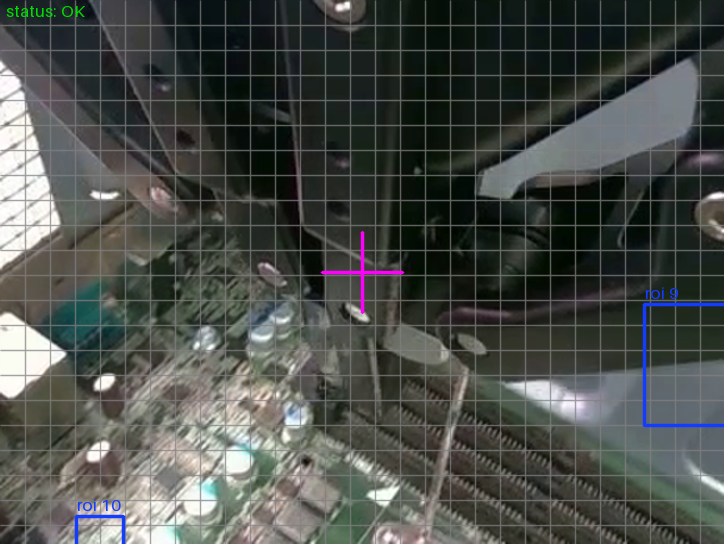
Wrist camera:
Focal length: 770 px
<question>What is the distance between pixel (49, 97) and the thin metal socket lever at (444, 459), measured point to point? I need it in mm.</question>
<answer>Approximately 149 mm.</answer>
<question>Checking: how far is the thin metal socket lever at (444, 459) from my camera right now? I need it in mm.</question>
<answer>Approximately 216 mm.</answer>
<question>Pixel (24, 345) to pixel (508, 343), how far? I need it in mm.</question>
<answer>Approximately 144 mm.</answer>
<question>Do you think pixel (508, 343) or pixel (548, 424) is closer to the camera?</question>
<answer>Pixel (508, 343).</answer>
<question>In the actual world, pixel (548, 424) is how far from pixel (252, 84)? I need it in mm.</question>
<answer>Approximately 171 mm.</answer>
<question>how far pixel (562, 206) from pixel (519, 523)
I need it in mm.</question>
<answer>Approximately 130 mm.</answer>
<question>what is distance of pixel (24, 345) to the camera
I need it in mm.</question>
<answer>Approximately 200 mm.</answer>
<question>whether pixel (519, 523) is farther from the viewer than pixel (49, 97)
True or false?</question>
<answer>True.</answer>
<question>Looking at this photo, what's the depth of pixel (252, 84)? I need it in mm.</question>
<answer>Approximately 92 mm.</answer>
